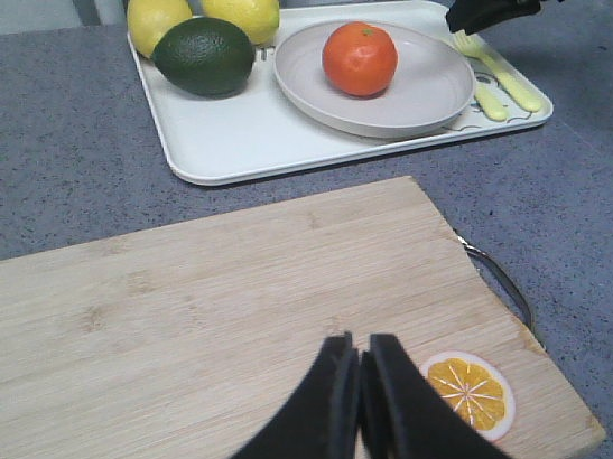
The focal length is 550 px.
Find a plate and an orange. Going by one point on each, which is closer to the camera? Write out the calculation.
Plate: pixel (429, 90), depth ≈ 57.0 cm
Orange: pixel (360, 56), depth ≈ 49.9 cm
Depths: 49.9 < 57.0
Answer: orange
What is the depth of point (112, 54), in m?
0.546
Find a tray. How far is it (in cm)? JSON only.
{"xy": [252, 134], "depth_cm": 48.1}
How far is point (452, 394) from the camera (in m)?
0.313
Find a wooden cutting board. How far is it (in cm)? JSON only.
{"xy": [155, 344], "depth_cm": 31.7}
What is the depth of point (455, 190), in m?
0.469
